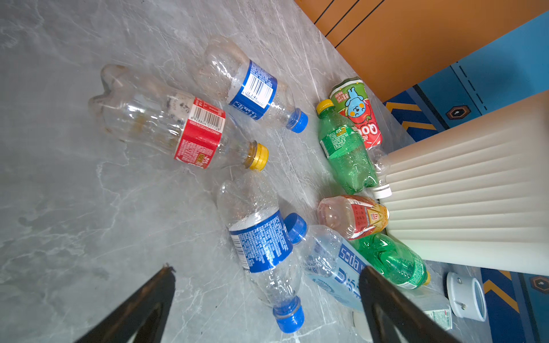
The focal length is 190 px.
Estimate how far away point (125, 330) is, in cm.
6.3
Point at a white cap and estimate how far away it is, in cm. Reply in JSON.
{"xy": [382, 192], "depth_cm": 34.3}
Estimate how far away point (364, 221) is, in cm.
25.8
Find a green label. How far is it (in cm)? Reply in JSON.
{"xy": [342, 141], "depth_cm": 30.4}
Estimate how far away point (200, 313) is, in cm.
18.8
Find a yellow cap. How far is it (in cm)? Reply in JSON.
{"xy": [326, 103], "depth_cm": 33.9}
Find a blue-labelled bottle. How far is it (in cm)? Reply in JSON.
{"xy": [229, 76], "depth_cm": 21.2}
